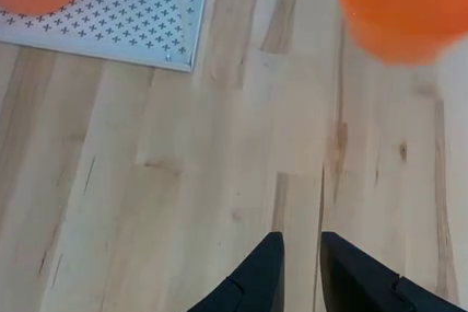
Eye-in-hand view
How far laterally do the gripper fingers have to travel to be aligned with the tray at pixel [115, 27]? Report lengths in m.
To line the gripper up with the tray at pixel [115, 27], it needs to move 0.169 m to the left.
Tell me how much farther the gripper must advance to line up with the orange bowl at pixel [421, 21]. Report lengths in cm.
The forward distance from the fingertips along the gripper's axis to the orange bowl at pixel [421, 21] is 20.3 cm.
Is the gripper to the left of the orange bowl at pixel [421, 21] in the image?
yes
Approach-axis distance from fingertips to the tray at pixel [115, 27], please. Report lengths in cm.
The forward distance from the fingertips along the gripper's axis to the tray at pixel [115, 27] is 28.6 cm.
